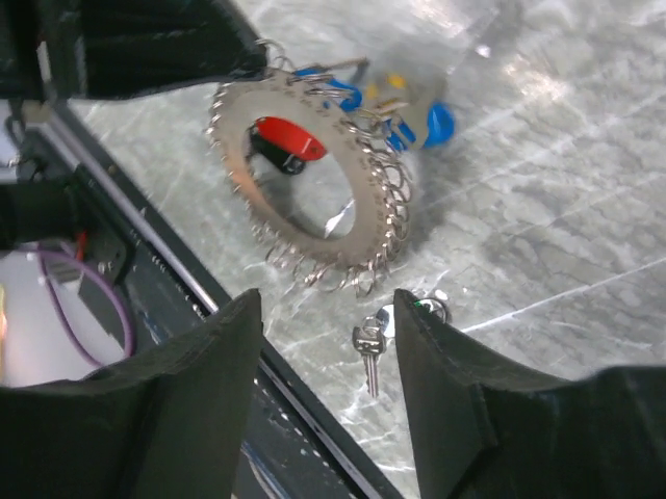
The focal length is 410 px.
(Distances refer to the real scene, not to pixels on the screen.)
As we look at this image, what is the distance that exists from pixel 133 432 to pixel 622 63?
243 mm

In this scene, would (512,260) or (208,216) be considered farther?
(208,216)

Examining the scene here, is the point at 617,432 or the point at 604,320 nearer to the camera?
the point at 617,432

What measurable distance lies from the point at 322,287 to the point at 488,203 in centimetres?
13.0

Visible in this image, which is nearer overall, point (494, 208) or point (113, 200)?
point (494, 208)

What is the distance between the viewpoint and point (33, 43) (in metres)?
0.119

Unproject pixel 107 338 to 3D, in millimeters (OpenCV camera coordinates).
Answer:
(-253, 99, 441)

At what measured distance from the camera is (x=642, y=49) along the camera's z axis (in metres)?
0.190

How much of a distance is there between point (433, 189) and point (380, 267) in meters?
0.061

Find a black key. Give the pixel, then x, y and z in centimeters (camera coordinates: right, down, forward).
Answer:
[370, 351], at (2.1, 7.3, 28.6)

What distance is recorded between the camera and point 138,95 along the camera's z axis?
6.13 inches

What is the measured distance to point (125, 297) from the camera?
41.2cm

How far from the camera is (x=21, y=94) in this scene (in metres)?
0.118

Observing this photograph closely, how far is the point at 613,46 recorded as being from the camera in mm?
195

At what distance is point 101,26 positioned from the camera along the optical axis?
5.06 inches

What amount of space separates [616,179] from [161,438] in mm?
225

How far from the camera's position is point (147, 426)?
64 mm

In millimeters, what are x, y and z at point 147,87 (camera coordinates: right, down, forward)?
(-74, -61, 156)
